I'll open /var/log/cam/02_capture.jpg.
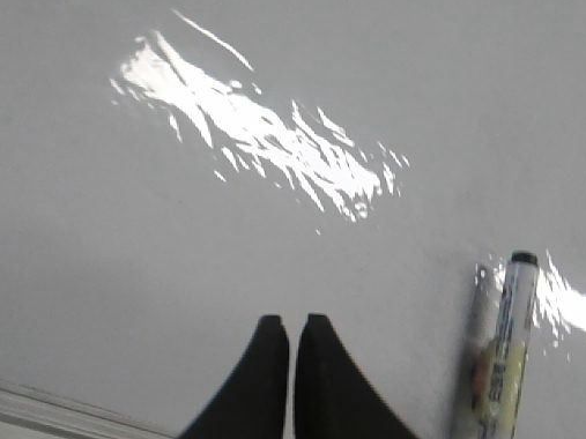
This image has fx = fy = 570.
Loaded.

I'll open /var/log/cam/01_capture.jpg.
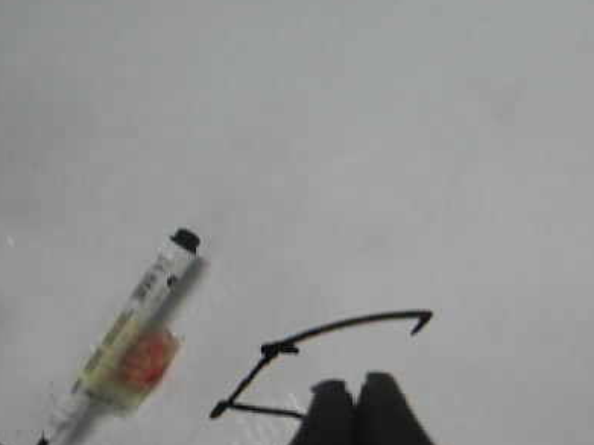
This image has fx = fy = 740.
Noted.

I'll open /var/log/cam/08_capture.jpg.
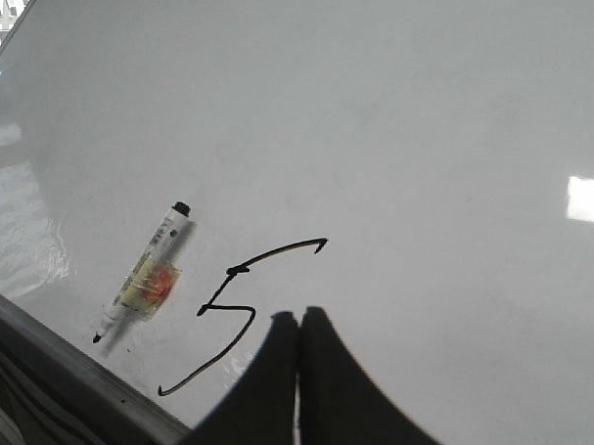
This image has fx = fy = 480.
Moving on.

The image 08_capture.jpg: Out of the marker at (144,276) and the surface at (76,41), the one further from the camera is the surface at (76,41).
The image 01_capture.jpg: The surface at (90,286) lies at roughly 42.9 centimetres from the camera.
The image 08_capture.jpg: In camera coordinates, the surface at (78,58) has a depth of 64.6 centimetres.
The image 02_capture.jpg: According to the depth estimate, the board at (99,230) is 20.3 centimetres from the camera.
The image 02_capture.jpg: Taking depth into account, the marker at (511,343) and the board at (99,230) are 20.2 centimetres apart.
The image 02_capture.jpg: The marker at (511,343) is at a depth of 28.4 centimetres.
